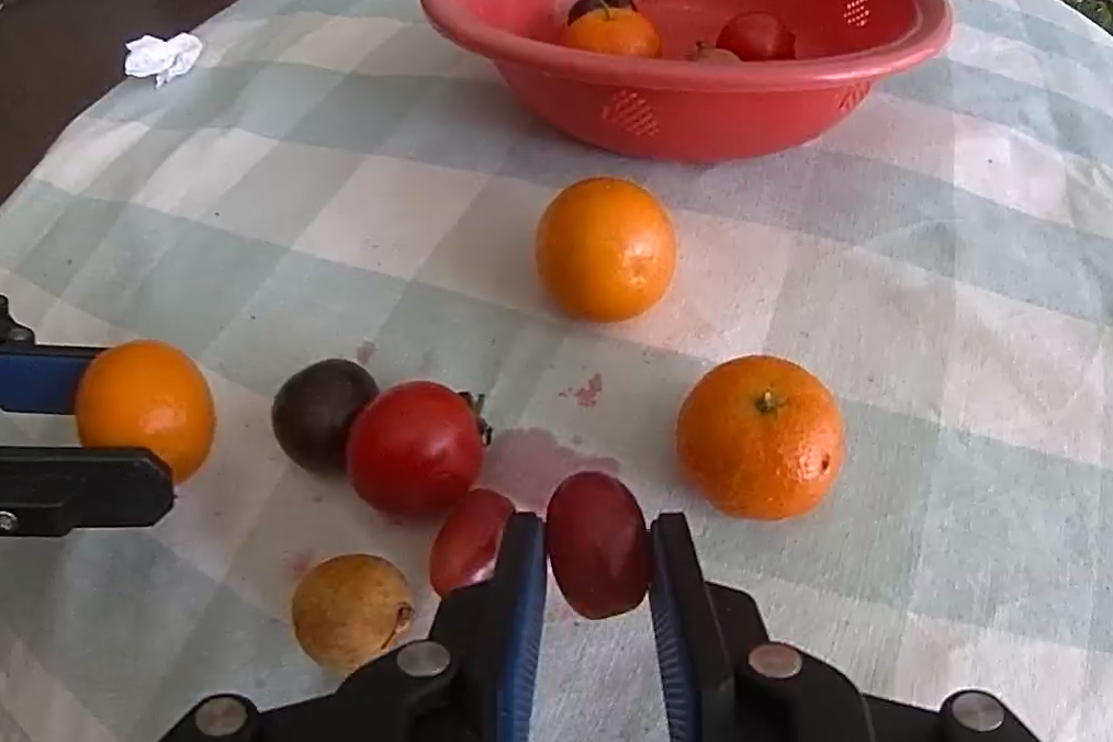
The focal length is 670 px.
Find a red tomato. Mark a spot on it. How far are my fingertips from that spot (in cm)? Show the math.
Where the fingertips would meet: at (597, 549), depth ≈ 12.9 cm
Red tomato: at (416, 436), depth ≈ 14.3 cm
Ahead = object depth - fingertip depth = 14.3 - 12.9 = 1.4 cm
Right of the fingertips ≈ -3.9 cm
Down from the fingertips ≈ -2.1 cm
Straight-line distance = √(ahead² + right² + down²) = √(1.4² + (-3.9)² + (-2.1)²) = 4.6 cm
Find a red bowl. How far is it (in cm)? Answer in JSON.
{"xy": [867, 14], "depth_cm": 23.7}
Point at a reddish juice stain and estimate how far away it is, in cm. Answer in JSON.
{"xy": [526, 465], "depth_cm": 16.6}
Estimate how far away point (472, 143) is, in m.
0.245
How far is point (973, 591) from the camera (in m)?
0.136
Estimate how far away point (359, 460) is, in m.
0.143
